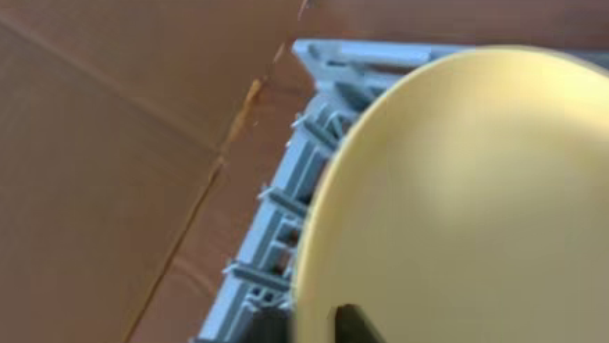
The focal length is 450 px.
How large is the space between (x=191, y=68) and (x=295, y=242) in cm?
19.0

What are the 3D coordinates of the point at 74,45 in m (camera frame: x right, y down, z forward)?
(-0.178, -0.098, 0.346)

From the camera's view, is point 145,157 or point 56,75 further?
point 145,157

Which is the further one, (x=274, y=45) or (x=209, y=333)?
(x=274, y=45)

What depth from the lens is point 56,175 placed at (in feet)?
1.184

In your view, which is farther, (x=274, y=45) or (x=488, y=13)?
(x=274, y=45)

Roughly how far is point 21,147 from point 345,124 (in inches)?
10.03

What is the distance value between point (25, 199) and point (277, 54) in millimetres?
279

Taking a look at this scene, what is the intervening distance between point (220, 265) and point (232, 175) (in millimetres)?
92

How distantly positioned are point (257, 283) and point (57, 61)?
8.92 inches

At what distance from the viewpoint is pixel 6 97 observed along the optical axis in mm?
323

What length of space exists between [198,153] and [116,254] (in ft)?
0.402

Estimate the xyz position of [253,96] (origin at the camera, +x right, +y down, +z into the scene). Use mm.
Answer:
(-54, -80, 482)

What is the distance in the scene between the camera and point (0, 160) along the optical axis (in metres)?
0.330

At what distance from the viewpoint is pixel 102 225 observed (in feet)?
1.309

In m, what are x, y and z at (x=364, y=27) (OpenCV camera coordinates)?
(0.059, -0.141, 0.441)

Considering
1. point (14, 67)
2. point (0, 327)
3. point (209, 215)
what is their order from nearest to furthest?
point (14, 67), point (0, 327), point (209, 215)

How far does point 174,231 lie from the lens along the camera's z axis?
45.2 cm

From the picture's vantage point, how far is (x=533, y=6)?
0.352 metres

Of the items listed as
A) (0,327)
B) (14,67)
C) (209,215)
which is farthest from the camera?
(209,215)

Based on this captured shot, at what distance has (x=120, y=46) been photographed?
37.1 centimetres

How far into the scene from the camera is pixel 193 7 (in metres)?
0.409

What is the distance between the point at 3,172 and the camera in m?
0.333
